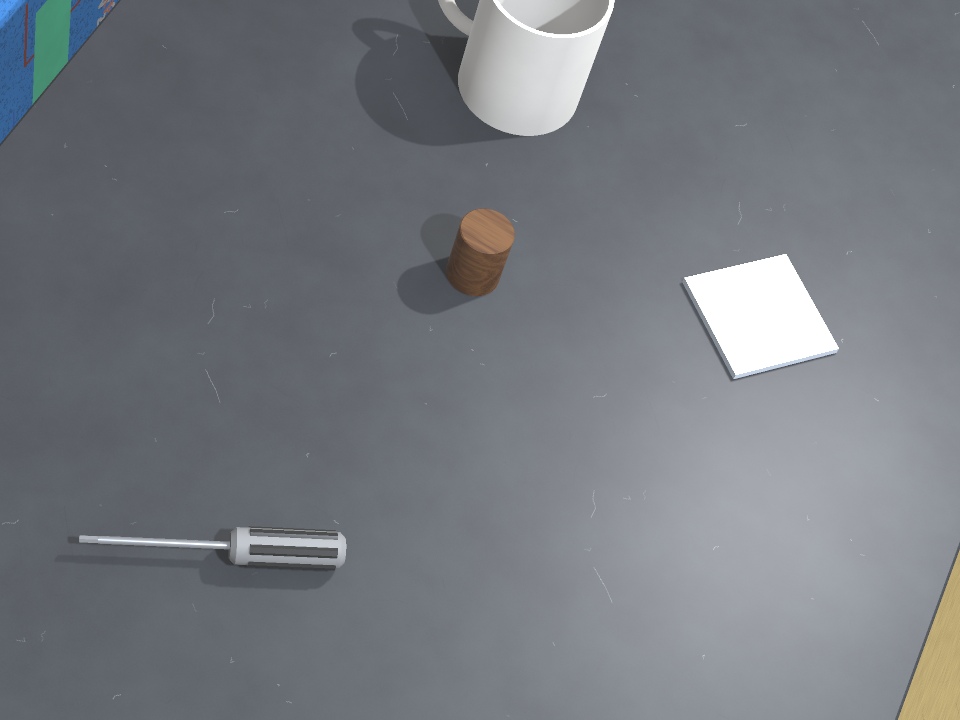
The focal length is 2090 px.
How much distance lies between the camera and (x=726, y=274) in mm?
1311

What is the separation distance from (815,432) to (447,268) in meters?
0.24

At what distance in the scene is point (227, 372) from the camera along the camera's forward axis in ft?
3.95

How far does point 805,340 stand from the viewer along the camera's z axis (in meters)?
1.29

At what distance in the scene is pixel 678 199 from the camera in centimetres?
134.4

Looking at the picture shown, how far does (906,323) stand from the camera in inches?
52.18

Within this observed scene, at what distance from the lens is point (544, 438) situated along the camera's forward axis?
1223 millimetres

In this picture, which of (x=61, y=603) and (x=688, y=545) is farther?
(x=688, y=545)

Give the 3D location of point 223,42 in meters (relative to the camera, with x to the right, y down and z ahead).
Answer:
(-0.164, -0.203, 1.339)

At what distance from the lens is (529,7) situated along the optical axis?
1.36 metres

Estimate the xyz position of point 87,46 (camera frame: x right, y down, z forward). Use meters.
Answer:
(-0.247, -0.197, 1.315)

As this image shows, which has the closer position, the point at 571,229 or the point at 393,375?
the point at 393,375

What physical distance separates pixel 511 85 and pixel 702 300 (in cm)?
18.0

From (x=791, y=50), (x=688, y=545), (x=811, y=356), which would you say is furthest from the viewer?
(x=791, y=50)

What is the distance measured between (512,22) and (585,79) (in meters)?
0.08

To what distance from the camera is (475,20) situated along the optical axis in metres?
1.31

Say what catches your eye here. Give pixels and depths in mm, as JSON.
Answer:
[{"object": "tile", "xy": [760, 316], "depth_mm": 1299}]

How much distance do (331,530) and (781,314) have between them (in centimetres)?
33.5
